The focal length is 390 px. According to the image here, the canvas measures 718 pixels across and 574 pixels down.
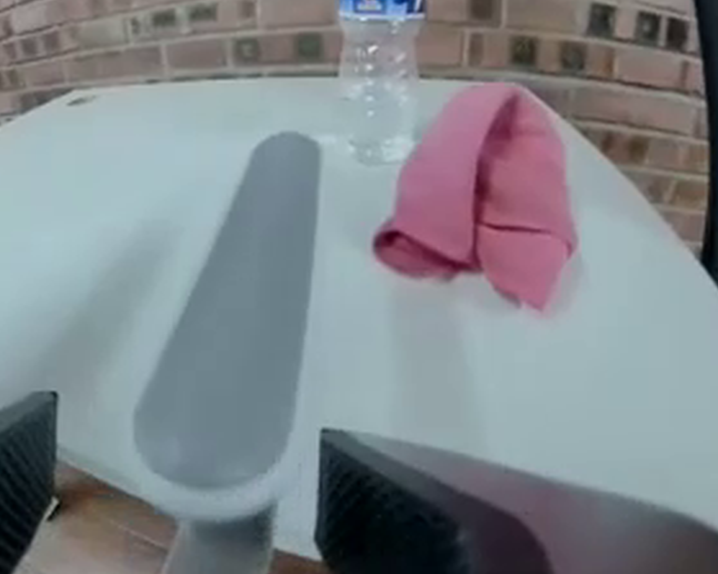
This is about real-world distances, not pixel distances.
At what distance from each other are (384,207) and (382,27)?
0.407 feet

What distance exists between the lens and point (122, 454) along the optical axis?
124 millimetres

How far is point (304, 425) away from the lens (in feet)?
0.504

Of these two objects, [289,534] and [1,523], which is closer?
[1,523]

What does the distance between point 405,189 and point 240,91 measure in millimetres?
397

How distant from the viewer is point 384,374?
0.573 ft

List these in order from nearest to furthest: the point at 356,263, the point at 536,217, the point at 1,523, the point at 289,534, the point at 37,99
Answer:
the point at 1,523 → the point at 289,534 → the point at 536,217 → the point at 356,263 → the point at 37,99

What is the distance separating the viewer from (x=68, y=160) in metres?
0.297

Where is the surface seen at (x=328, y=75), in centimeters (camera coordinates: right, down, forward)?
(-2.7, -31.4, 54.9)

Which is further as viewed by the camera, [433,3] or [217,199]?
[433,3]

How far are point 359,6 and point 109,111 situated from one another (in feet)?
1.301

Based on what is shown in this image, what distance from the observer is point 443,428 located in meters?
0.161

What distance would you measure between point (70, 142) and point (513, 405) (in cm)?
46.5

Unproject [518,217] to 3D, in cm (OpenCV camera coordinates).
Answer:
(7.9, -3.1, 20.1)

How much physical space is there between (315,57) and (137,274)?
480mm

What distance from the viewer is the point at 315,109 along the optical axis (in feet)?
1.404

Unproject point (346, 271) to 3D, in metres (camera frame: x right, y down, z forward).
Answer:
(-0.007, -0.008, 0.218)

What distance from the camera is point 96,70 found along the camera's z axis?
51.8cm

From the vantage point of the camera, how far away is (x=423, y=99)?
18.73 inches

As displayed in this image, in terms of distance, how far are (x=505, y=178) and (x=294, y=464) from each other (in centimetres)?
16.7

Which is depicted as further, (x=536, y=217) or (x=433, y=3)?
(x=433, y=3)

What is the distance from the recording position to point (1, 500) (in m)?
0.061

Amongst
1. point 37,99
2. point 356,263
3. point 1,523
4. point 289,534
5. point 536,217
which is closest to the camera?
point 1,523
